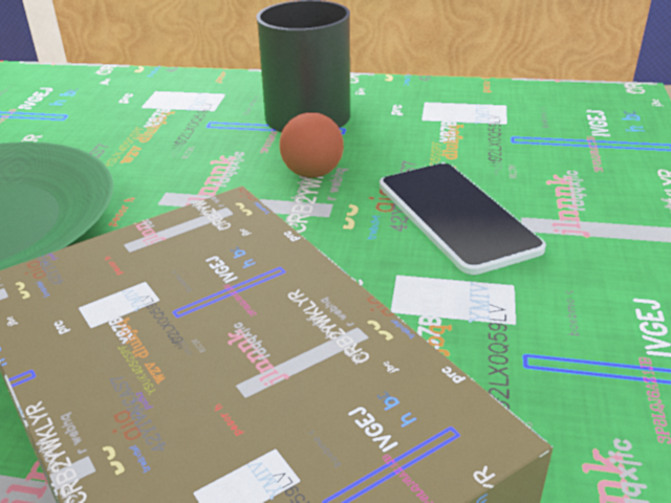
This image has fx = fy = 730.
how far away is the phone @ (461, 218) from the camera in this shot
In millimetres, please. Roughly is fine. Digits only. 586
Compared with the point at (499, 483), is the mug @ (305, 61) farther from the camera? yes
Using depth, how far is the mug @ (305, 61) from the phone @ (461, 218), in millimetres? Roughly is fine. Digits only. 221
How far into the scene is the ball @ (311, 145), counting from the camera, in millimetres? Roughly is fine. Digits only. 621
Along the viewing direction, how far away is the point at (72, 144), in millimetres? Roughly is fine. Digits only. 726
